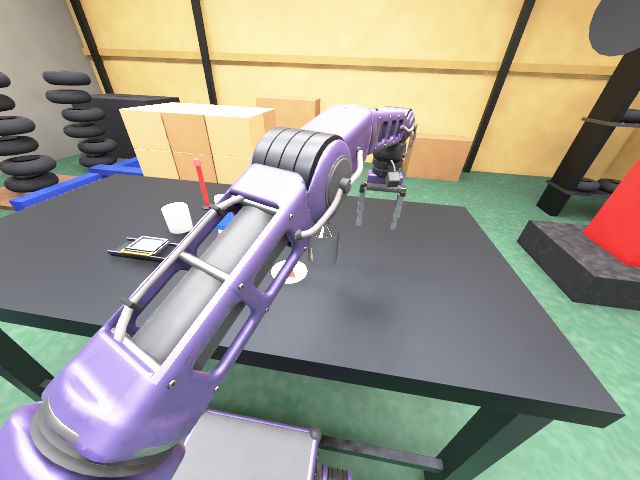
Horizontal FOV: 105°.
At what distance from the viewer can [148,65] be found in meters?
4.194

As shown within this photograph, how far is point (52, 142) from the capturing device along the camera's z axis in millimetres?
3904

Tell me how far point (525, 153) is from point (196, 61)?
5674mm

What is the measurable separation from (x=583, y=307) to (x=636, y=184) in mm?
961

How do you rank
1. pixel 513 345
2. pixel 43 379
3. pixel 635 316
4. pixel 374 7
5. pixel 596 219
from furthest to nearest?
pixel 374 7 > pixel 596 219 > pixel 635 316 > pixel 43 379 > pixel 513 345

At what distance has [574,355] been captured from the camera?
524 mm

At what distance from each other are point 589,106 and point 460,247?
4.863 m

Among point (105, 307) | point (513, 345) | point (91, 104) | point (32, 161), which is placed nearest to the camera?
point (513, 345)

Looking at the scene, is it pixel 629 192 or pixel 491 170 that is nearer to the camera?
pixel 629 192

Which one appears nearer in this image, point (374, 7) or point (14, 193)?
point (14, 193)

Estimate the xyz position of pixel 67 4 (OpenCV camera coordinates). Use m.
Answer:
(-4.027, -3.756, 3.890)

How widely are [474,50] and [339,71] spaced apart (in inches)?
75.52

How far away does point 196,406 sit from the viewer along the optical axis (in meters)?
0.176

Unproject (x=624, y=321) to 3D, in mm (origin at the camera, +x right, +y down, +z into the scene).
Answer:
(2053, 550, 1645)

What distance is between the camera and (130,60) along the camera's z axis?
4.194 metres

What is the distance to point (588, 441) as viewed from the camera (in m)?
1.080

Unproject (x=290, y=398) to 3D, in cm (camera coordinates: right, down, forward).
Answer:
(-14.3, 76.6, 117.9)

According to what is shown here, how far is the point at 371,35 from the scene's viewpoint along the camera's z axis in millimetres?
3534

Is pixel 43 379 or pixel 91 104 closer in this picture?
pixel 43 379

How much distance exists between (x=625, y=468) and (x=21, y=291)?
2.208m

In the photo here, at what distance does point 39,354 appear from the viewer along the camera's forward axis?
4.308 ft

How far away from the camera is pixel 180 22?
3795mm

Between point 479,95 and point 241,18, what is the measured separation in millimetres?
3779
